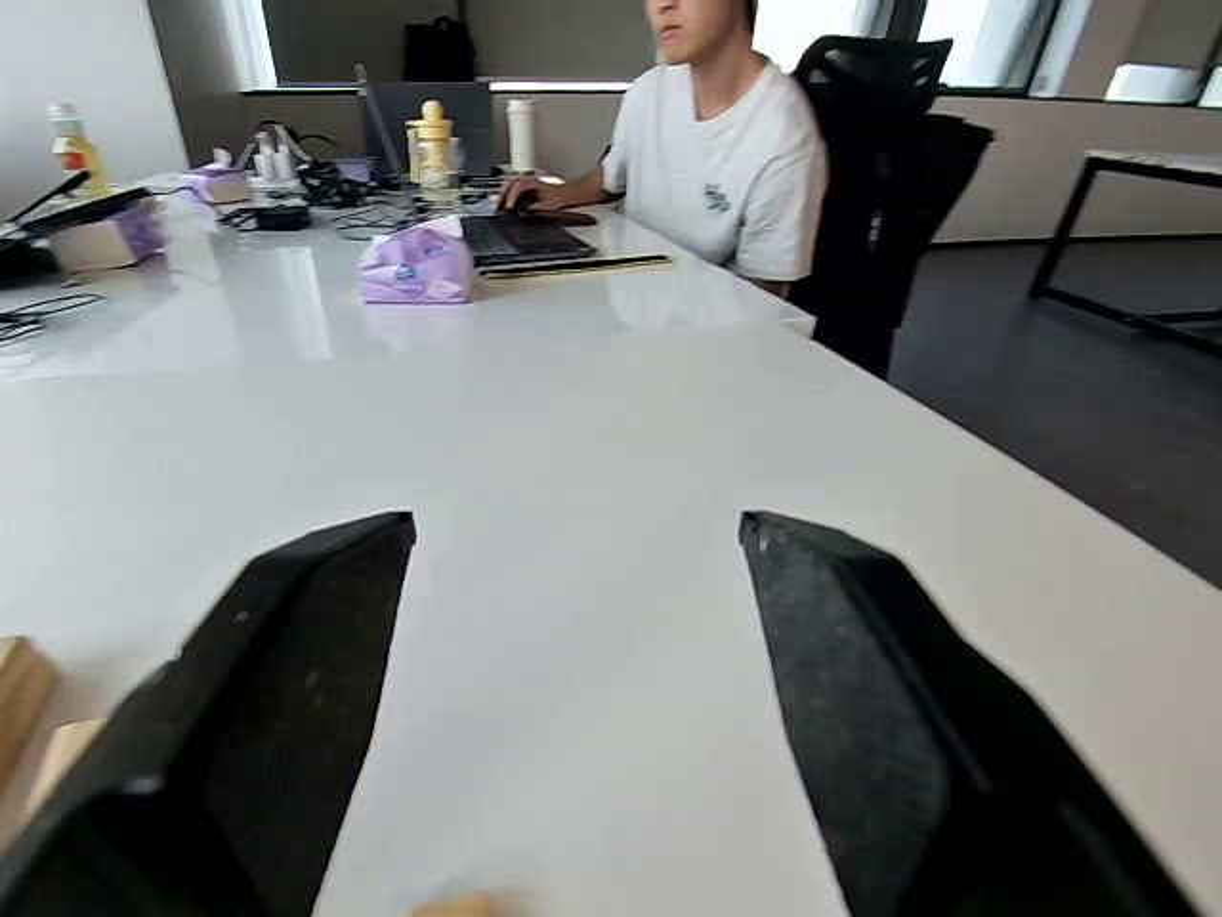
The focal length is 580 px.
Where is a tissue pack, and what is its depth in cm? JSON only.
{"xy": [422, 262], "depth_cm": 62.6}
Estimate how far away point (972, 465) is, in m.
0.368
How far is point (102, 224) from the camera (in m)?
0.744
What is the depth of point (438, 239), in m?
0.625
